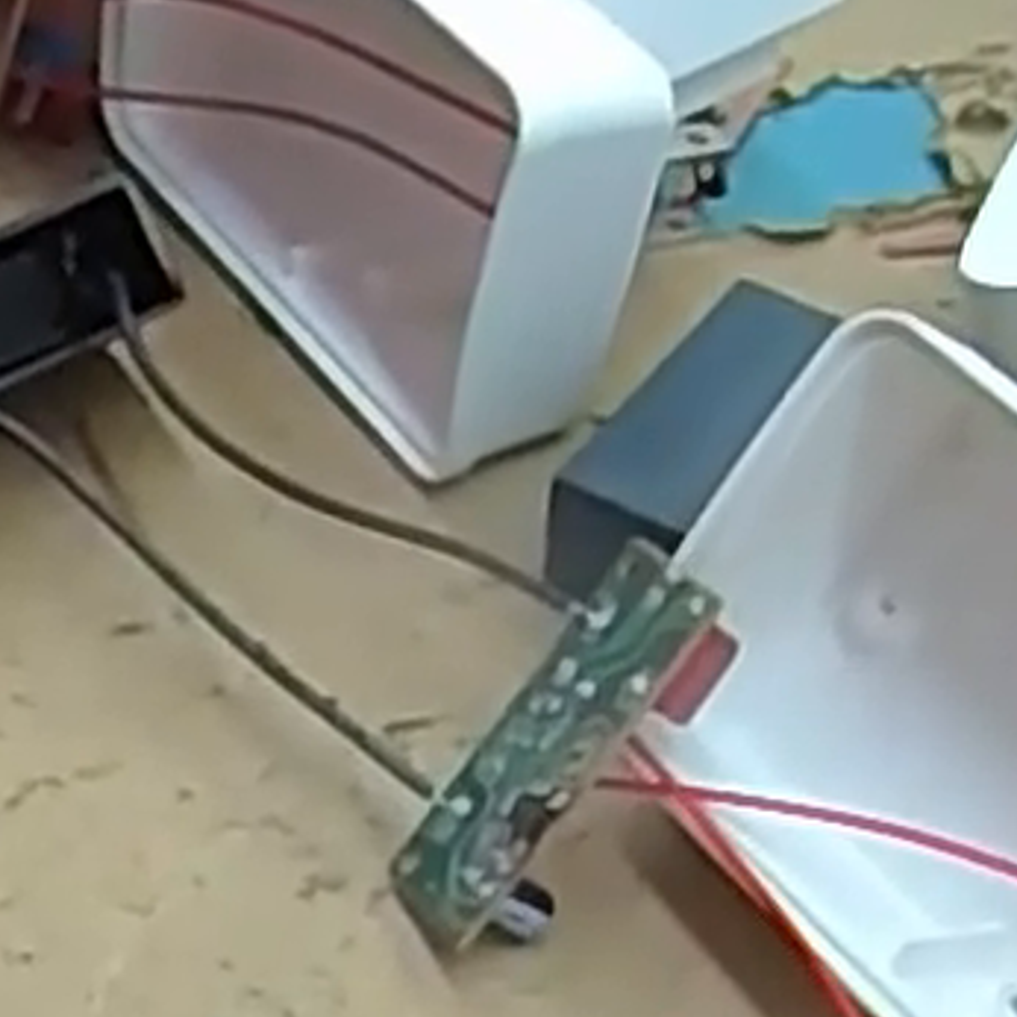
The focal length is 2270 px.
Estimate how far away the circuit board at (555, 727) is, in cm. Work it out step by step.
Edge pixels: (675, 563), (414, 925)
True size: about 4.7 cm
Size in the image = sqrt((675 - 414)^2 + (925 - 563)^2) = 446 px
Distance = focal length * true size / size in the image = 2270 * 4.7 / 446 = 23.9 cm
